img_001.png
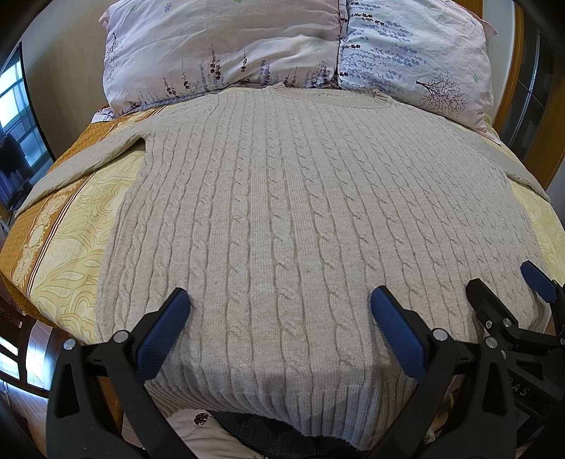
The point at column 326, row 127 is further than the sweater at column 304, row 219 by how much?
Roughly 0.089 meters
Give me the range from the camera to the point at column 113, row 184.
Roughly 0.175 meters
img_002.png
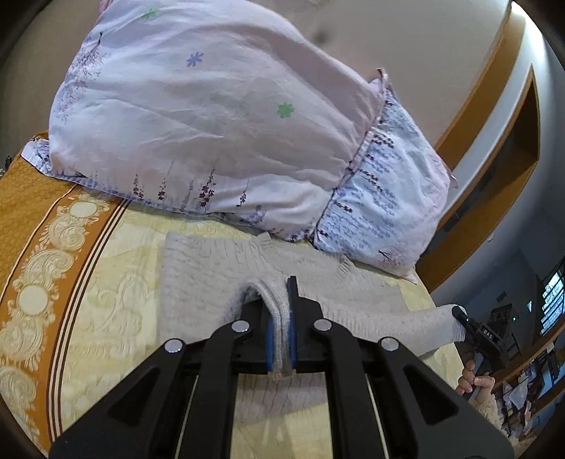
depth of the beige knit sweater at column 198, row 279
Roughly 0.234 meters
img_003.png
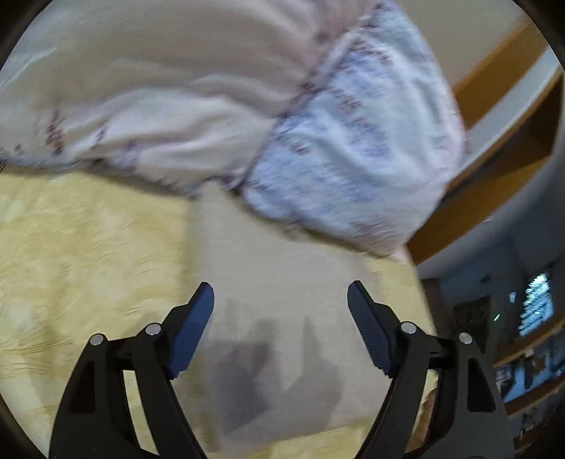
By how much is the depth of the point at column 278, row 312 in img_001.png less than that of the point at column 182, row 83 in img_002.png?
0.078 meters
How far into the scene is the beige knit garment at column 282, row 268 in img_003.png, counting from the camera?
Roughly 0.253 meters
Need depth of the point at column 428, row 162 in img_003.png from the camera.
Roughly 0.272 meters
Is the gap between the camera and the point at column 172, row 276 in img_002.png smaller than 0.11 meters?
No
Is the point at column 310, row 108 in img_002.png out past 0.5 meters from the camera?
No
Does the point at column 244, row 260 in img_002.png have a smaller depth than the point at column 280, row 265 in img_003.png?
No
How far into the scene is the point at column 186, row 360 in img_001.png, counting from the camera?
Roughly 0.084 meters
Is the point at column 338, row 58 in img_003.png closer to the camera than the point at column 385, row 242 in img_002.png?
Yes
